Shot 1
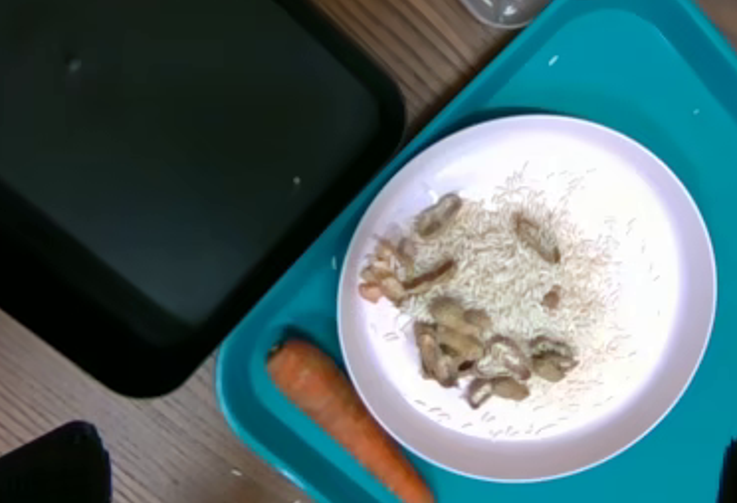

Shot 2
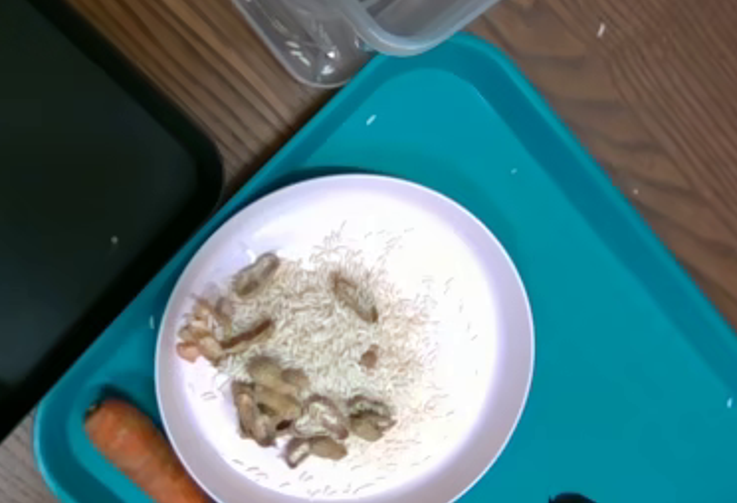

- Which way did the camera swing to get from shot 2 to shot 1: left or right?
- left
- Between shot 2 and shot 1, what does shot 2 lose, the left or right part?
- left
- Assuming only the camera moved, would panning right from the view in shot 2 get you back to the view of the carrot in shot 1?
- no
